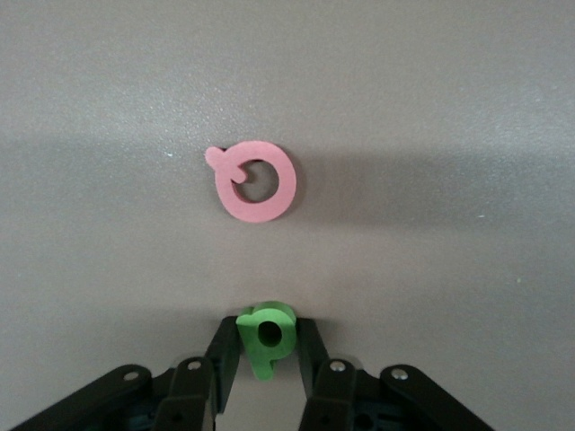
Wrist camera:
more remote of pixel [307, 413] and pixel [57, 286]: Pixel [57, 286].
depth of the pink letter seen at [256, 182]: 14.6 centimeters.
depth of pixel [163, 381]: 11.6 centimeters.
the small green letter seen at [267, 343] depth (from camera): 15.1 centimeters.
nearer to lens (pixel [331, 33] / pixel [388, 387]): Pixel [388, 387].
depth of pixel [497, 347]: 15.3 centimeters.
